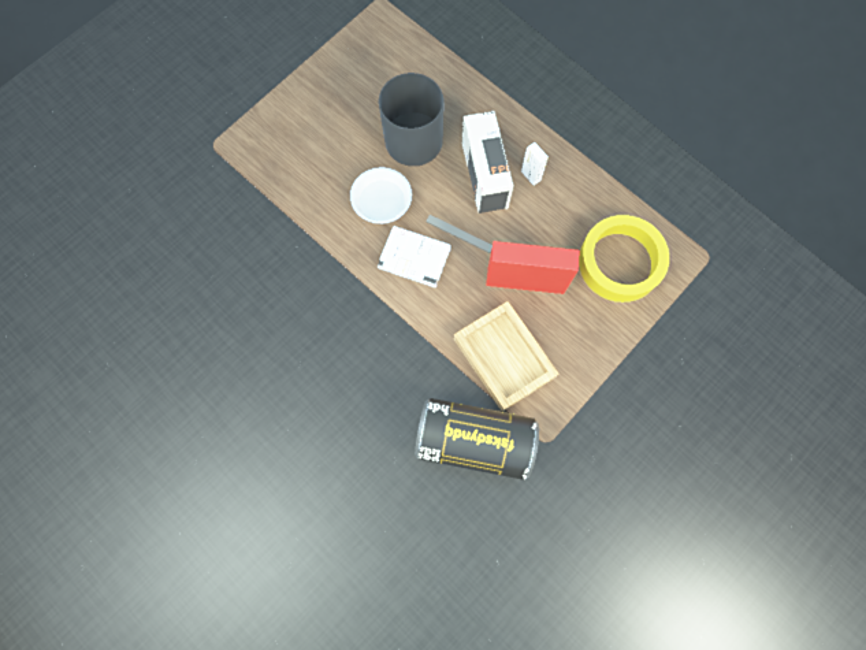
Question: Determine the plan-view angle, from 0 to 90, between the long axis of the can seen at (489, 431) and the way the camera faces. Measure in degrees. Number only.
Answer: 77

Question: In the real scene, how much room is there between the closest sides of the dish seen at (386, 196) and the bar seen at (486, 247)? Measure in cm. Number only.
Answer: 2.7

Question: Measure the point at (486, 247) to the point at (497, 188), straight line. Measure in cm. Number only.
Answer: 7.0

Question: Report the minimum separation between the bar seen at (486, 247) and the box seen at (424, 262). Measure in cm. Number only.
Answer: 1.7

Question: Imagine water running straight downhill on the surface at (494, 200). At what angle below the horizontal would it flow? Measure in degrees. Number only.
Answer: 90

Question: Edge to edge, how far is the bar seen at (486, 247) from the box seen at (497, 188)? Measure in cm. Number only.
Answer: 3.1

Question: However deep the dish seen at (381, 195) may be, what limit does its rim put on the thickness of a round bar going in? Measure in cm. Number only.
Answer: 6.8

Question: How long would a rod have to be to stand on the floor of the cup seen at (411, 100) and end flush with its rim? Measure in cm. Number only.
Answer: 6.7

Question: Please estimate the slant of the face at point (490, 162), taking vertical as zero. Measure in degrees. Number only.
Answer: 90

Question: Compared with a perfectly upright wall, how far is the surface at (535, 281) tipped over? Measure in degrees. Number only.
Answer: 0

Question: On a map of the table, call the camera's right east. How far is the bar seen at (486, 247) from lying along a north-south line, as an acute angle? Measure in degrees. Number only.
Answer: 60

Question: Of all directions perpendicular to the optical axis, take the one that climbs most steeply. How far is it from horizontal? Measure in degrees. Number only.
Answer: 17

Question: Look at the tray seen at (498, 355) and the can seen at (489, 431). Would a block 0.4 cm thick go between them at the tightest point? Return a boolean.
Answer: true

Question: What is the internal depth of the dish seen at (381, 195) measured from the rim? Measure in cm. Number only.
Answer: 1.3

